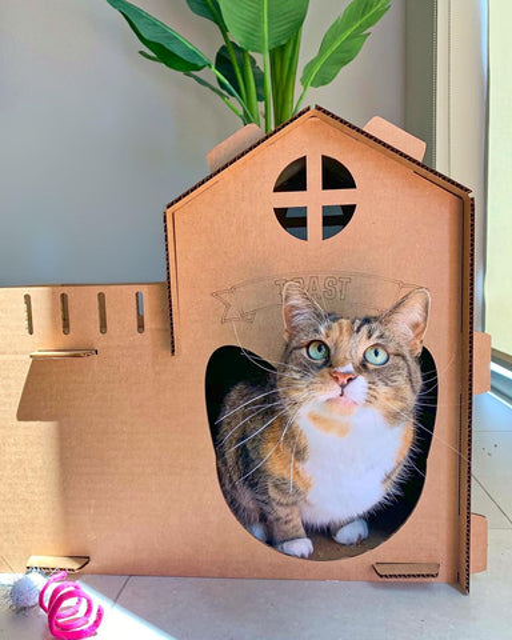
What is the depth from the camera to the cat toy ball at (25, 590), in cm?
49.7
